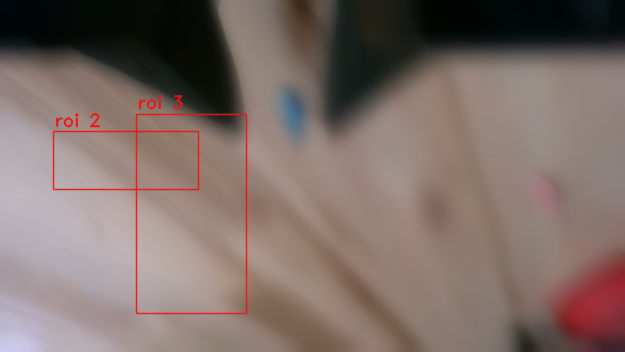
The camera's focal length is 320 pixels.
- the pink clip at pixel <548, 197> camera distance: 18.9 centimeters
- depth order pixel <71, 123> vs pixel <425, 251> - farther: Pixel <425, 251>
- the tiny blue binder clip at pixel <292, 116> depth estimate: 12.9 centimeters
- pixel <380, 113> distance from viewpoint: 13.8 centimeters
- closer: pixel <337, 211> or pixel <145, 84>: Pixel <145, 84>
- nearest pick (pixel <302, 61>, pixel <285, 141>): Pixel <302, 61>
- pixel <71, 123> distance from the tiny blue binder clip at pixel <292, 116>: 8.4 centimeters
